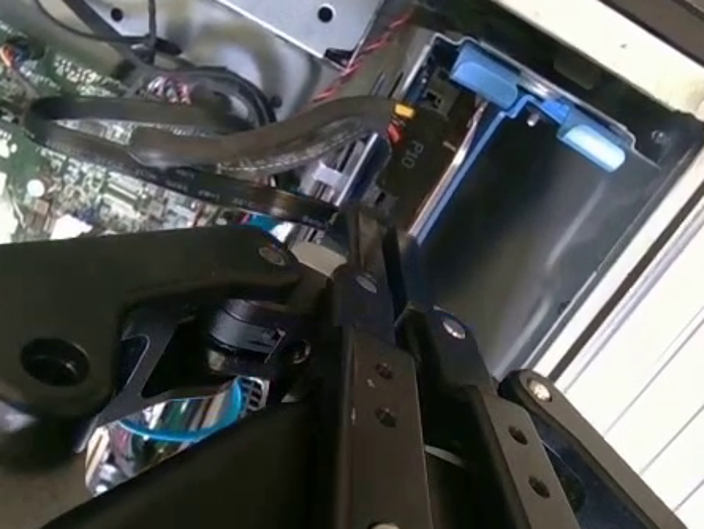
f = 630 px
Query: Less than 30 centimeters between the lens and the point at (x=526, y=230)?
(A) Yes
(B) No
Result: A
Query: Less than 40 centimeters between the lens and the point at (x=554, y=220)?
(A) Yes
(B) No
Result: A
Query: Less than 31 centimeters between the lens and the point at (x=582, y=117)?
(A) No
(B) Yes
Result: B
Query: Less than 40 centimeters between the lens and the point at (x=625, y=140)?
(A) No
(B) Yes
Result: B
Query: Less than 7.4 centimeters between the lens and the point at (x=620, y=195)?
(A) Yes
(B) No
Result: B
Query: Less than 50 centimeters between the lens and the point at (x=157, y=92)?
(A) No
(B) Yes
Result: B
